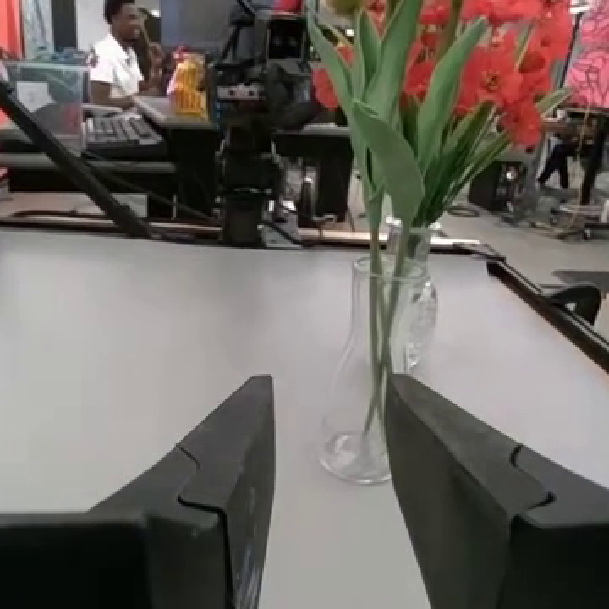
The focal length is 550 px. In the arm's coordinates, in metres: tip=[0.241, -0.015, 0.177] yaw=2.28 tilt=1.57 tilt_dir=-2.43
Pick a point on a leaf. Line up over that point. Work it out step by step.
Leaf: pixel (389, 149)
Going straight down, the gripper lands: below the image
Error right in the image ≈ 0.038 m
Error up in the image ≈ 0.172 m
Image right, in the arm's axes = (cos(yaw), sin(yaw)) = (cos(2.28), sin(2.28)) = (-0.651, 0.759)
Image up, in the arm's axes = (-sin(yaw), cos(yaw)) = (-0.759, -0.651)
Move = error right × image right + error up × image up = 0.038 × (-0.651, 0.759) + 0.172 × (-0.759, -0.651) = (-0.155, -0.083) m
Goal = tip + move = (0.241, -0.015) + (-0.155, -0.083) = (0.086, -0.098) m
Distance to move = √((-0.155)² + (-0.083)²) = 0.176 m
Lined up already (within 0.02 m)? 0.176 ≥ 0.02, so no
